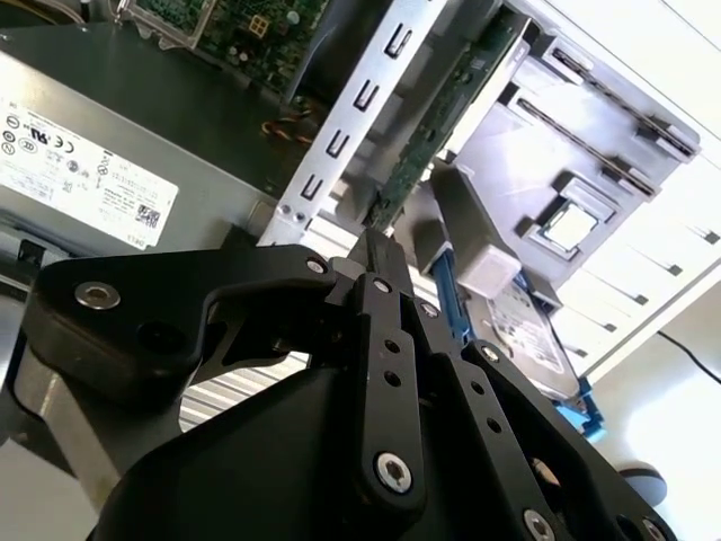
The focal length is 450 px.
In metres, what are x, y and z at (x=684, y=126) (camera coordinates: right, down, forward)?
(0.248, -0.109, 0.336)

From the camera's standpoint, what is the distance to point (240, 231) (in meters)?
0.217

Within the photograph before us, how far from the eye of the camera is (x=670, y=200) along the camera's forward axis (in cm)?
37.4

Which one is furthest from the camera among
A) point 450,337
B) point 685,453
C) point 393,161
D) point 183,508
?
point 685,453

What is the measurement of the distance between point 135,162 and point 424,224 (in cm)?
23.9

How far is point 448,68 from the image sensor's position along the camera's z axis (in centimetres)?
31.5

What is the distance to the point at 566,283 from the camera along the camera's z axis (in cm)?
41.8

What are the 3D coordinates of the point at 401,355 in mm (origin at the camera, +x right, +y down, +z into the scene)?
(9, 17, 90)

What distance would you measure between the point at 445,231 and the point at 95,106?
25.5 centimetres

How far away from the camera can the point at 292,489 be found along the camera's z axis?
0.061 m

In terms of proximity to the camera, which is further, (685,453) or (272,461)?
(685,453)

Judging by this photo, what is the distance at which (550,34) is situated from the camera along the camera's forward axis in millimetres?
297

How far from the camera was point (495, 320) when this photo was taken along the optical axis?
31.4cm

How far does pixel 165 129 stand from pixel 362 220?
6.61 inches

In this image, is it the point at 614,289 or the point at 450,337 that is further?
the point at 614,289

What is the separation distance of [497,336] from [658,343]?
1552 mm

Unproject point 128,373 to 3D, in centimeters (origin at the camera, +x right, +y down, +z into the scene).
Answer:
(-3.3, 1.5, 6.4)

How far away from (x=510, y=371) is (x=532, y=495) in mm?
45

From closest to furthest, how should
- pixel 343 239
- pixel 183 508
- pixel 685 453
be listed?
pixel 183 508, pixel 343 239, pixel 685 453

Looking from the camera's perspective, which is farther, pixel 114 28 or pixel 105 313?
pixel 114 28

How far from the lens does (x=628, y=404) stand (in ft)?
5.540

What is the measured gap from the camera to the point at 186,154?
7.86 inches

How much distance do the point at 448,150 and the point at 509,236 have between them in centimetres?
13.8
